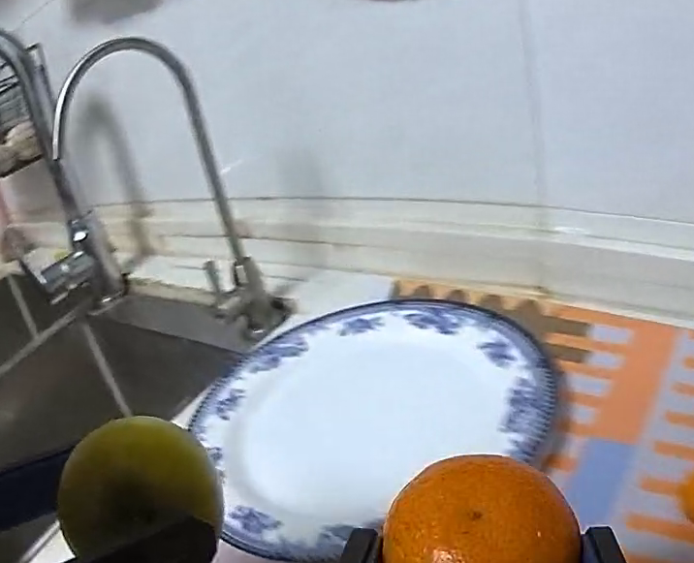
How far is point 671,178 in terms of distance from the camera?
0.330 meters

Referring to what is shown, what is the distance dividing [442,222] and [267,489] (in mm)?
245

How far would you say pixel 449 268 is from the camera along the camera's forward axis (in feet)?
1.492

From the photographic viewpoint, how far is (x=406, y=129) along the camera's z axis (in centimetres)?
43.8

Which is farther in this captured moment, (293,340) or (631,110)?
(293,340)

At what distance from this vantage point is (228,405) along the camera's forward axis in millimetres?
368

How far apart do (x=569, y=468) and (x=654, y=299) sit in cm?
15.8

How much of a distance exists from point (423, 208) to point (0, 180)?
0.945 metres

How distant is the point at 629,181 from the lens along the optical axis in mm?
349

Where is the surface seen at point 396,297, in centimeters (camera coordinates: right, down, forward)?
(3.7, 1.2, 44.6)

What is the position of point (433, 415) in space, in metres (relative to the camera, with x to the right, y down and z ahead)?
(0.047, 0.074, 0.321)

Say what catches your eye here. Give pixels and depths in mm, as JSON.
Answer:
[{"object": "orange", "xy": [481, 558], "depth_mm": 95}]

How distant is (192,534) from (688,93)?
33.5 cm

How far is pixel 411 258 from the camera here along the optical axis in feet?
1.559

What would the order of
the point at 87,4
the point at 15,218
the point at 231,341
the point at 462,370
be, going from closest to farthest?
the point at 462,370, the point at 231,341, the point at 87,4, the point at 15,218

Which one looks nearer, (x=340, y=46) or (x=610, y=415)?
(x=610, y=415)

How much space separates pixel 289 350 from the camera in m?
0.407

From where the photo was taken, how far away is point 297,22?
1.470ft
